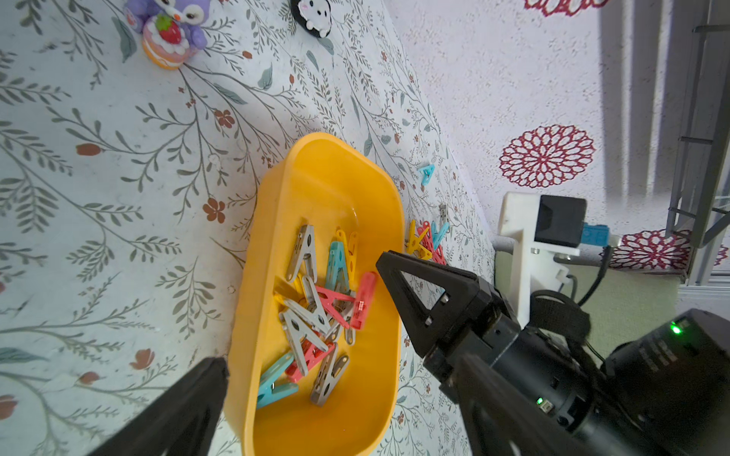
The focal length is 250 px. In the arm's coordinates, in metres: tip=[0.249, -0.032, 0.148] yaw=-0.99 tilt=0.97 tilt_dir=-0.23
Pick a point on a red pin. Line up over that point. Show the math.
Red pin: pixel (363, 295)
Where the gripper would land: (207, 315)
Error right in the picture ≈ 0.135 m
Error up in the picture ≈ 0.006 m
Picture right, in the arm's axes = (cos(yaw), sin(yaw)) = (cos(-0.99), sin(-0.99)) = (0.549, -0.836)
Picture up, in the arm's axes = (-sin(yaw), cos(yaw)) = (0.836, 0.549)
Move = error right × picture right + error up × picture up = 0.135 × (0.549, -0.836) + 0.006 × (0.836, 0.549) = (0.079, -0.110) m
New position = tip + move = (0.249, -0.032) + (0.079, -0.110) = (0.328, -0.142) m
Distance to move = √(0.079² + (-0.110)²) = 0.135 m
Lined up before moving (within 0.02 m)? 0.135 ≥ 0.02, so no
